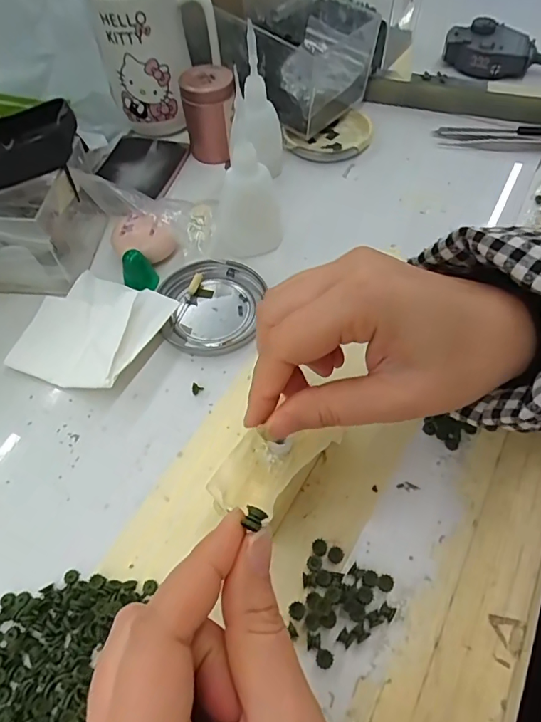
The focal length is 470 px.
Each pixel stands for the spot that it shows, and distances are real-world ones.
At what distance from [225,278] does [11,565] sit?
8.75 inches

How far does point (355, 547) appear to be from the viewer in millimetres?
242

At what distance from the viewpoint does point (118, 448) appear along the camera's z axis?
277 millimetres

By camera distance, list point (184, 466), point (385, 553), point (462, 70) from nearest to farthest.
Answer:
1. point (385, 553)
2. point (184, 466)
3. point (462, 70)

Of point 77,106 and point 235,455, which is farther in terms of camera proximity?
point 77,106

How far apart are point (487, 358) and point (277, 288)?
92mm

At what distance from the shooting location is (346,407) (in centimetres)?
19.6

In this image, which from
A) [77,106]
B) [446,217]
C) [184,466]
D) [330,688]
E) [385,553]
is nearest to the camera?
[330,688]

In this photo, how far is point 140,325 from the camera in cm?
30.4

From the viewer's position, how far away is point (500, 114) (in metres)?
0.441

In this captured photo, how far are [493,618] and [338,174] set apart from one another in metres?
0.346

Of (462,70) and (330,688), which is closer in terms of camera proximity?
(330,688)

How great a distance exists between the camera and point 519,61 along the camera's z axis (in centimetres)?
46.5

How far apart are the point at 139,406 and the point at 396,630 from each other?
0.609 feet

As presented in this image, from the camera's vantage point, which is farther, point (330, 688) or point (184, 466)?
point (184, 466)

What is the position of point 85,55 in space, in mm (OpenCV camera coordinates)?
(-163, -269, 413)

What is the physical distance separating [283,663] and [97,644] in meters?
0.127

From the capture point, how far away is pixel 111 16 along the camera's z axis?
36.4cm

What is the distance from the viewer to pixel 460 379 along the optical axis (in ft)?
0.618

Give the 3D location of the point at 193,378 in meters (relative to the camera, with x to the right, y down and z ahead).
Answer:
(-0.050, 0.011, 0.302)

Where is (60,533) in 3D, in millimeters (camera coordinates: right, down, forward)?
(-113, 93, 252)

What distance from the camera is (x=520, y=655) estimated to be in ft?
0.702

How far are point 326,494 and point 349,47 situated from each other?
39.2cm
